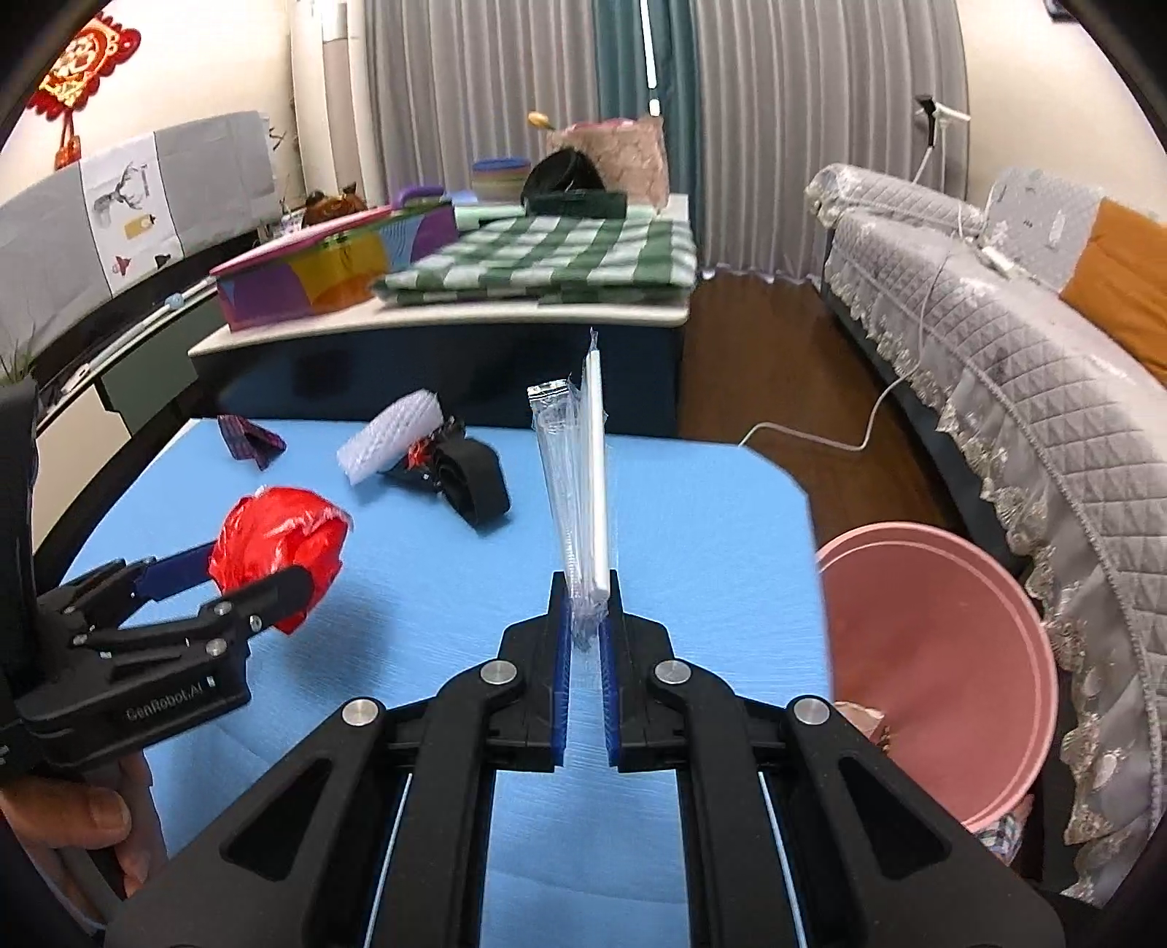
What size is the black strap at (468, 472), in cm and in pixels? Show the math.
Actual size ≈ 5.7 cm
Edges: (459, 437), (483, 525)
Size in pixels = sqrt((483 - 459)^2 + (525 - 437)^2) = 91 px
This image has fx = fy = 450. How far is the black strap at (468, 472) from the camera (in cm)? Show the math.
Distance = focal length * actual size / size in pixels = 450 * 5.7 / 91 = 28.2 cm
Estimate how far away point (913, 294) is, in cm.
70.7
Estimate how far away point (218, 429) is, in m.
0.416
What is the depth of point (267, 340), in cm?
35.2
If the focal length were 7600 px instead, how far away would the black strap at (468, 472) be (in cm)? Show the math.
Distance = focal length * actual size / size in pixels = 7600 * 5.7 / 91 = 476.0 cm
